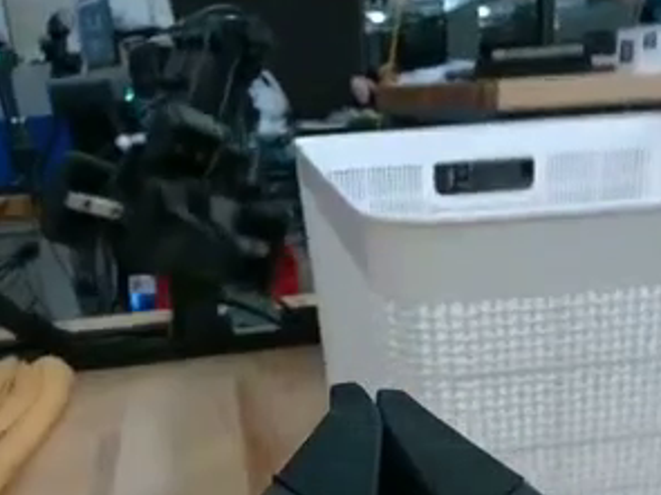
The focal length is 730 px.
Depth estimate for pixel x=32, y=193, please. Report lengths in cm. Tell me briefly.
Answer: The depth at pixel x=32, y=193 is 165.9 centimeters.
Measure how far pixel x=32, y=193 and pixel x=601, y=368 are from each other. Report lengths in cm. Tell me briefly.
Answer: The estimated distance from pixel x=601, y=368 to pixel x=32, y=193 is 163.8 centimeters.
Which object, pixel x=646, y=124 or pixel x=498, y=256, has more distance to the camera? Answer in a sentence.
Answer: Between pixel x=646, y=124 and pixel x=498, y=256, the more distant from the lens is pixel x=646, y=124.
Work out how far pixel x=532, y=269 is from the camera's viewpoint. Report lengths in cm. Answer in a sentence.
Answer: From the viewpoint of this photo, pixel x=532, y=269 is 20.3 centimeters away.
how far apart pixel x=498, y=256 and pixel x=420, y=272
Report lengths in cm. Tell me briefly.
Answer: The distance from pixel x=498, y=256 to pixel x=420, y=272 is 2.2 centimeters.
